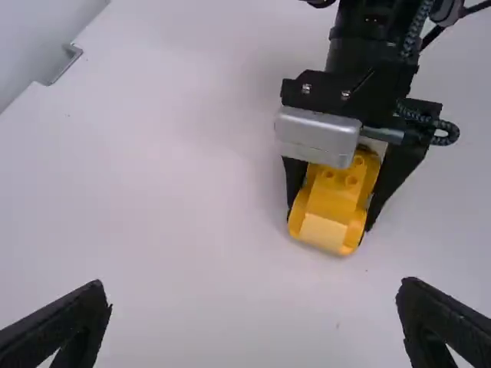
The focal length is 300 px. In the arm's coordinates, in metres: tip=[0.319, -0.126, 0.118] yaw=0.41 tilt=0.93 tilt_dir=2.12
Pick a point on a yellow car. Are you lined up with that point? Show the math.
Yellow car: pixel (331, 206)
Going straight down, the gripper lands at: (289, 317)
Offset right in the picture ≈ 0.037 m
Offset up in the picture ≈ 0.073 m
Picture right, in the arm's axes = (cos(yaw), sin(yaw)) = (cos(0.41), sin(0.41)) = (0.917, 0.399)
Picture up, in the arm's axes = (-sin(yaw), cos(yaw)) = (-0.399, 0.917)
Move = offset right × picture right + offset up × picture up = 0.037 × (0.917, 0.399) + 0.073 × (-0.399, 0.917) = (0.005, 0.082) m
Target = tip + move = (0.319, -0.126) + (0.005, 0.082) = (0.324, -0.044) m
Length of the move = √(0.005² + 0.082²) = 0.082 m
Lined up (within 0.02 m)? 0.082 ≥ 0.02, so no
